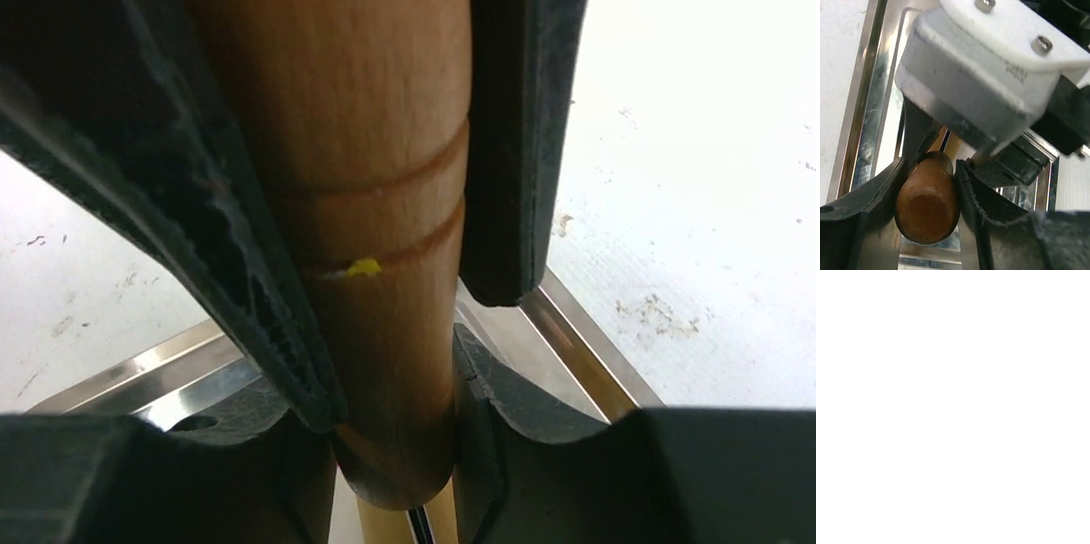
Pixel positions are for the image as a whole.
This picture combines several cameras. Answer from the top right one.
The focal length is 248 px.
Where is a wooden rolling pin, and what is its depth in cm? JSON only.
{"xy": [928, 203], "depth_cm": 9.9}
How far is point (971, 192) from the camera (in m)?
0.092
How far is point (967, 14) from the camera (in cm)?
6.3
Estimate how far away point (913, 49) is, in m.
0.064
